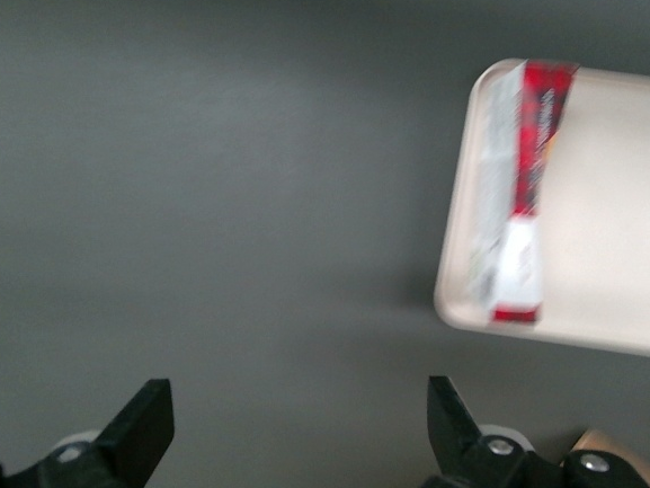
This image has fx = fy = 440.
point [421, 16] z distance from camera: 42.1 centimeters
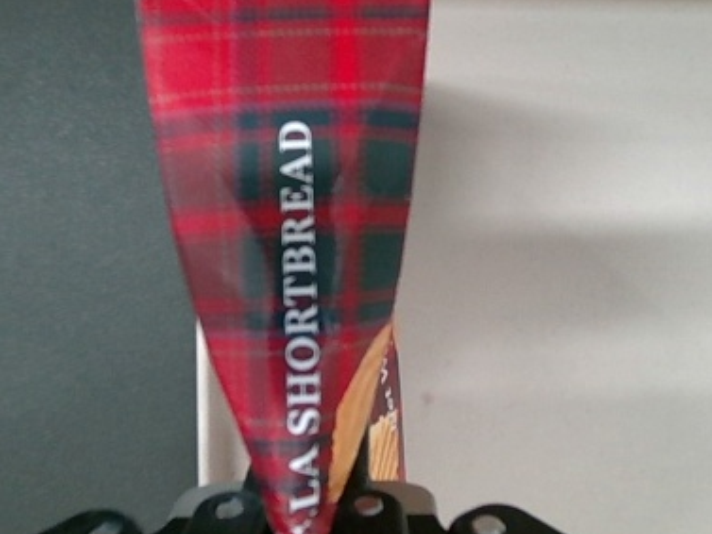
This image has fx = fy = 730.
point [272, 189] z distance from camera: 9.9 centimeters
